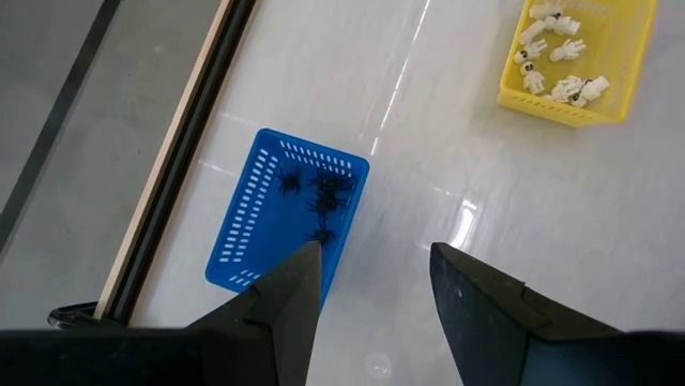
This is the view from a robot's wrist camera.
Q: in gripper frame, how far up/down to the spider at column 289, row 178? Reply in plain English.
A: In the gripper's own frame, the vertical correction needed to align with the spider at column 289, row 178 is 5 cm down.
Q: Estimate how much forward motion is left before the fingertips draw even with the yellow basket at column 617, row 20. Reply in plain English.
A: Looks like 30 cm.
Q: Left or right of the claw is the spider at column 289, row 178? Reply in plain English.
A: Easy: left.
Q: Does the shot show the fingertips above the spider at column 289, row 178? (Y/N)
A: N.
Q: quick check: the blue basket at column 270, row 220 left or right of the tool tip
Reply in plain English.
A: Hmm, left.
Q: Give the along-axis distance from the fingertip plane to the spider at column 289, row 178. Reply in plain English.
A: About 26 cm, forward only.
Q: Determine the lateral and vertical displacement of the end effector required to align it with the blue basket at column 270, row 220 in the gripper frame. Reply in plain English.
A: Move 9 cm to the left and 10 cm down.
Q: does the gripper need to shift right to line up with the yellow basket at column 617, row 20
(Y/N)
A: Y
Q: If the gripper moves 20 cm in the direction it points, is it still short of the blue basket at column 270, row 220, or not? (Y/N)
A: Y
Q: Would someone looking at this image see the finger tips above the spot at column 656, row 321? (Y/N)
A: Y.
